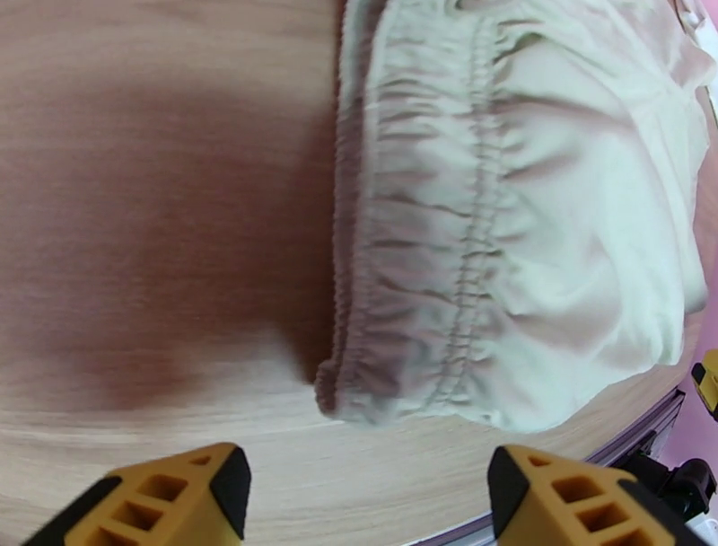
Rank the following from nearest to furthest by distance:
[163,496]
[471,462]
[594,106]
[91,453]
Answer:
[163,496] → [91,453] → [594,106] → [471,462]

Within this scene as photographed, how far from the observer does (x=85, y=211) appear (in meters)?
0.083

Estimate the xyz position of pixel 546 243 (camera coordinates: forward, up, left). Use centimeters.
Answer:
(12.5, 1.3, -6.6)

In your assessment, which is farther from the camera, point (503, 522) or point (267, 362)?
point (267, 362)

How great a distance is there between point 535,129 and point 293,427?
13.9cm

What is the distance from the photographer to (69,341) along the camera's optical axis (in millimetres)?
87

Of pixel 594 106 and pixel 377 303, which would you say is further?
pixel 594 106

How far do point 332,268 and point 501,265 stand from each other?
0.184ft

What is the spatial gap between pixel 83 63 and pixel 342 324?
118mm

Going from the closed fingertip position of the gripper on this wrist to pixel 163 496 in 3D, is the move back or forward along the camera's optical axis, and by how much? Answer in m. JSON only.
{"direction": "back", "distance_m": 0.021}

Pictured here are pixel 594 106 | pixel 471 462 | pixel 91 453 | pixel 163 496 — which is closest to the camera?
pixel 163 496

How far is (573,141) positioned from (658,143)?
7.33 inches

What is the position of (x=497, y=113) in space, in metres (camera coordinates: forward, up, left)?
(0.115, 0.058, -0.046)

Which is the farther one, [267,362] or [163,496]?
[267,362]

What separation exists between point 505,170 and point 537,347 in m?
0.065

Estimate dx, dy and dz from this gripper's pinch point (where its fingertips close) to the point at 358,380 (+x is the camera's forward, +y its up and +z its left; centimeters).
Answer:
(2.3, 1.8, 0.4)

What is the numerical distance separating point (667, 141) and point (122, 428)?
400mm

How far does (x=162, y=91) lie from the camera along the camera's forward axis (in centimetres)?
8.5

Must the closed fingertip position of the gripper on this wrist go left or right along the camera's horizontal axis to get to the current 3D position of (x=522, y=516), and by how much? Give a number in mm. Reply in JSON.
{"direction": "right", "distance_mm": 33}

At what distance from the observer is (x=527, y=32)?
0.410 feet

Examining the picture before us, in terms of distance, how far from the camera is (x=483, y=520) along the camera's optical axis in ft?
0.680

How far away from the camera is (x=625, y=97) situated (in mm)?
179

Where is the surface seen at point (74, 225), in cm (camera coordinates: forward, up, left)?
(8.2, 1.6, 8.3)

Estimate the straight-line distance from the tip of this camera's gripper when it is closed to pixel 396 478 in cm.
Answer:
8.1

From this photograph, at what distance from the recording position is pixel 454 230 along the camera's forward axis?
113 mm

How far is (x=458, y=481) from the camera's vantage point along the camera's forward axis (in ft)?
0.590

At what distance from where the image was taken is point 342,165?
0.364 feet
